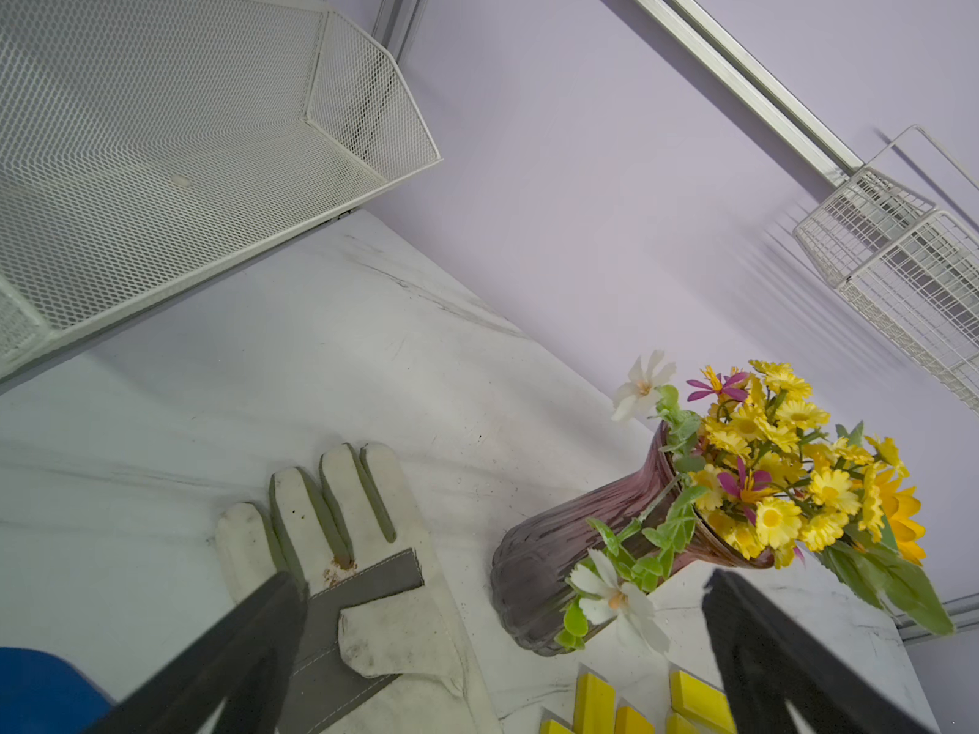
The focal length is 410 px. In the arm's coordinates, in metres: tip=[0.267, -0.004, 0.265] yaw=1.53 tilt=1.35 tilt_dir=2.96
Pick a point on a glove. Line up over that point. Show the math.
Glove: at (378, 610)
Spot straight below the gripper: below the picture
Error right in the picture ≈ 0.037 m
Error up in the picture ≈ 0.076 m
Picture right, in the arm's axes = (cos(yaw), sin(yaw)) = (cos(1.53), sin(1.53)) = (0.041, 0.999)
Picture up, in the arm's axes = (-sin(yaw), cos(yaw)) = (-0.999, 0.041)
Move = error right × picture right + error up × picture up = 0.037 × (0.041, 0.999) + 0.076 × (-0.999, 0.041) = (-0.074, 0.040) m
New position = tip + move = (0.267, -0.004) + (-0.074, 0.040) = (0.193, 0.036) m
Length of the move = √((-0.074)² + 0.040²) = 0.084 m
Lined up already (within 0.02 m)? 0.084 ≥ 0.02, so no
